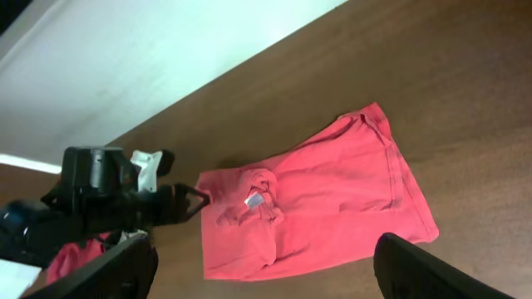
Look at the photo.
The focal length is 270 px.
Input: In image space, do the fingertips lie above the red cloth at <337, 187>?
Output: No.
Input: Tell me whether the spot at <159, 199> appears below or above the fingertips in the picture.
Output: In the picture, the spot at <159, 199> is above the fingertips.
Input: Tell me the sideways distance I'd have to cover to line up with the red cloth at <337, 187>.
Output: Should be 13.8 cm to the right.
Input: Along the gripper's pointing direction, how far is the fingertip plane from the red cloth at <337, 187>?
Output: Approximately 37.0 cm.
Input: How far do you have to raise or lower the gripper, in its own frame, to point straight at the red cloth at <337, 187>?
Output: You'd move 21.1 cm down.
